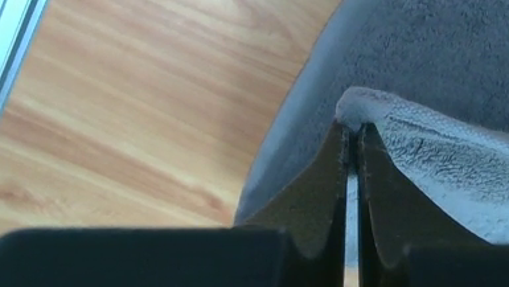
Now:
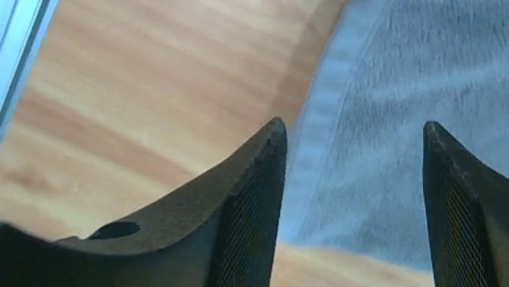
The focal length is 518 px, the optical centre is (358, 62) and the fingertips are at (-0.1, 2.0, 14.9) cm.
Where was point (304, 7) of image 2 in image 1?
[280, 16]
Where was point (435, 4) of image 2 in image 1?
[417, 14]
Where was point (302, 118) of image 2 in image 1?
[279, 123]
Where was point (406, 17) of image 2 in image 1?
[389, 26]
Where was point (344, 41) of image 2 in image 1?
[327, 49]
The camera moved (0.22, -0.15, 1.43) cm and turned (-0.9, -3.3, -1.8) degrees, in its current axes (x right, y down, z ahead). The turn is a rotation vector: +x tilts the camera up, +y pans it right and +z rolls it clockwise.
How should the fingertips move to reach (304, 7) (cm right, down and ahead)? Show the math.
Same point in image 1: (280, 16)
Lens distortion: small
With the camera's turn undone = (280, 16) rotated by (0.9, 3.3, 1.8) degrees = (312, 6)
Shift in x = 312 − 304 = 8 px, too small to triangulate
Estimated depth ≈ 21.3 cm
Right of the camera = (x − centre x) × depth ÷ focal length = (304 − 358) × 21.3 ÷ 518 = -2.2 cm
Down from the camera = (y − centre y) × depth ÷ focal length = (7 − 62) × 21.3 ÷ 518 = -2.3 cm
From the fingertips = (right, down, depth) − fingertips = (-2.2, -2.3, 21.3) − (-0.1, 2.0, 14.9) = (-2.1, -4.3, 6.4) cm
Between the fingers? no
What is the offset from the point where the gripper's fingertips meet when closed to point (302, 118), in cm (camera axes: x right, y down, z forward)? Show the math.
Same point in image 1: (279, 123)
Lens distortion: small
With the camera's turn undone = (279, 123) rotated by (0.9, 3.3, 1.8) degrees = (308, 112)
Shift in x = 308 − 302 = 6 px, too small to triangulate
Estimated depth ≈ 22.8 cm
Right of the camera = (x − centre x) × depth ÷ focal length = (302 − 358) × 22.8 ÷ 518 = -2.5 cm
Down from the camera = (y − centre y) × depth ÷ focal length = (118 − 62) × 22.8 ÷ 518 = 2.5 cm
From the fingertips = (right, down, depth) − fingertips = (-2.5, 2.5, 22.8) − (-0.1, 2.0, 14.9) = (-2.4, 0.5, 7.9) cm
Between the fingers? no
